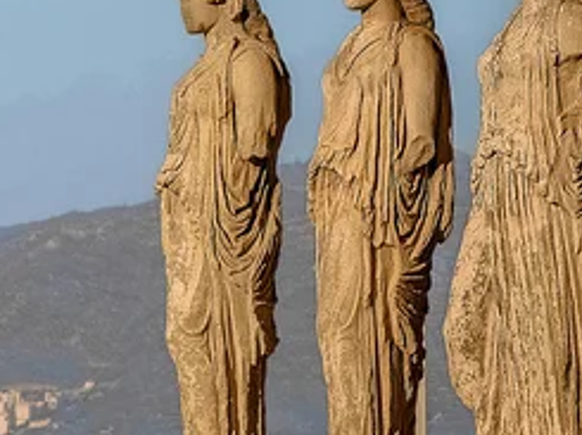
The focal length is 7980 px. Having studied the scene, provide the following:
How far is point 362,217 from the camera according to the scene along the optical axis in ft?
126

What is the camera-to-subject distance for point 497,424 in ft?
121

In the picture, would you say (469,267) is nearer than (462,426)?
Yes

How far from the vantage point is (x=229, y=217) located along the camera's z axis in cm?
3944

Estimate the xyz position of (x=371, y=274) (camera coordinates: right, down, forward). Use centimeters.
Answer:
(39, 28, 3860)

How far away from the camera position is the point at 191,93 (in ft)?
130

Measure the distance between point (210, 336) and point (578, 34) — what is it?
3.67m

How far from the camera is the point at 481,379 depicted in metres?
37.2

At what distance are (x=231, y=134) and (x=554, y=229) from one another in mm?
3243

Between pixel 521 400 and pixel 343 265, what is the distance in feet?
6.62

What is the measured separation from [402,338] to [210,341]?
131 centimetres

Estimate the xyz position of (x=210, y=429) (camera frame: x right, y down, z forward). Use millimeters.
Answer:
(-401, 1049, 39600)

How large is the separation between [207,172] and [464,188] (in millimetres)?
12818

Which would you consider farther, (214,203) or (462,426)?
(462,426)

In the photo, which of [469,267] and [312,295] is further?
[312,295]

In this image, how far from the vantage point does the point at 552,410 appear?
3667 centimetres

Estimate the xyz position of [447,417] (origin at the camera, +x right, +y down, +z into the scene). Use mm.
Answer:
(980, 1247, 49856)

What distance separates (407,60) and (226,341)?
1.95 meters

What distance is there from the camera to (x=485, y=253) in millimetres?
36942

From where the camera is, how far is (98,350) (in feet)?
165

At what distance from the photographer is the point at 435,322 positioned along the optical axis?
170ft
